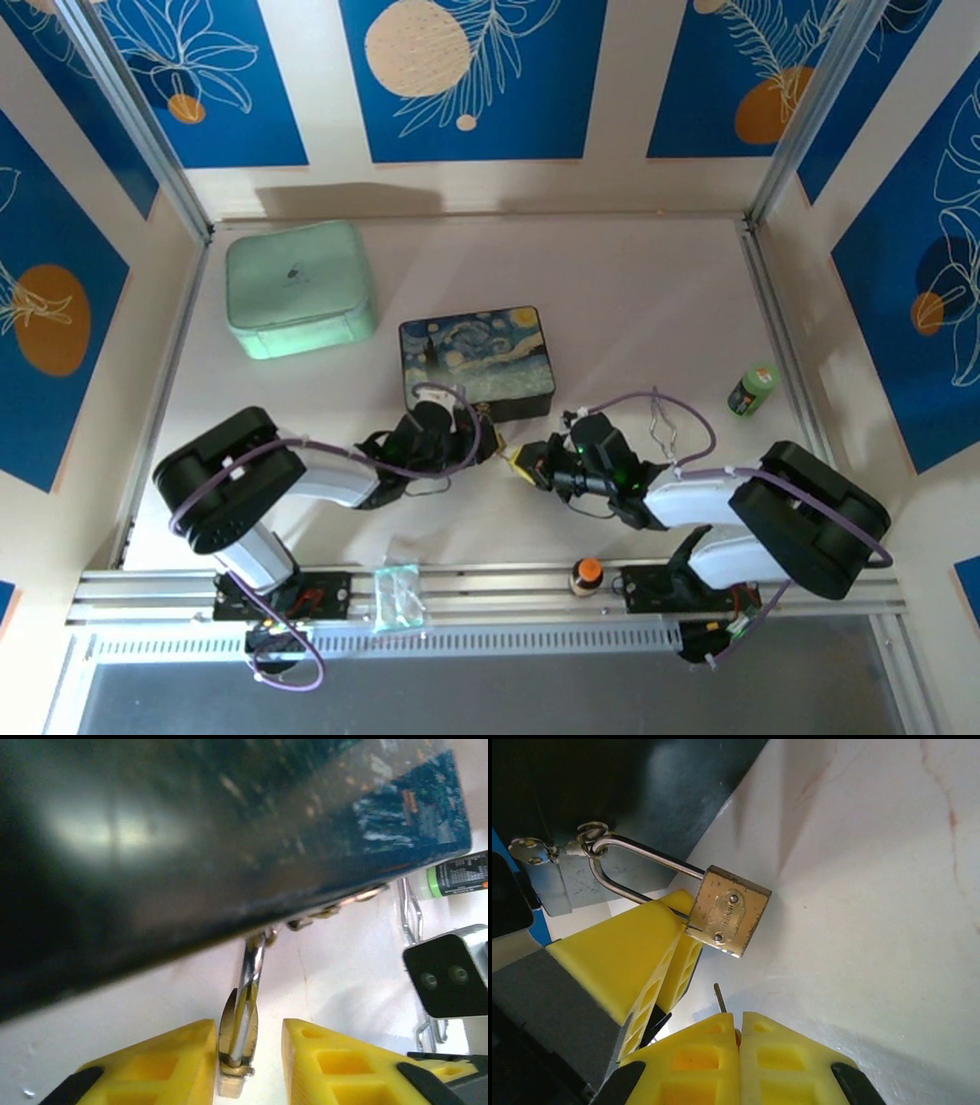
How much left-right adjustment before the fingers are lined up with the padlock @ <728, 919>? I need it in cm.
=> left 0.4 cm
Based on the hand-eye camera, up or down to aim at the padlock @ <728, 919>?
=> up
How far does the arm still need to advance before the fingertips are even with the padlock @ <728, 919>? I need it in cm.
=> approx. 3.1 cm
